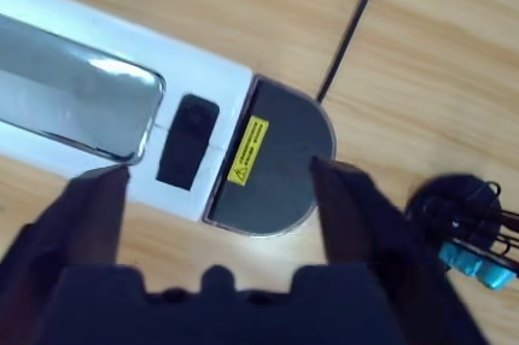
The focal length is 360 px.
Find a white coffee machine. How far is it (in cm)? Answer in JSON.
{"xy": [21, 83], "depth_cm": 17.6}
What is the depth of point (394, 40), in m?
0.387
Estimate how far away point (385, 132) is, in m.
0.401
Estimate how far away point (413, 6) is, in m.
0.383
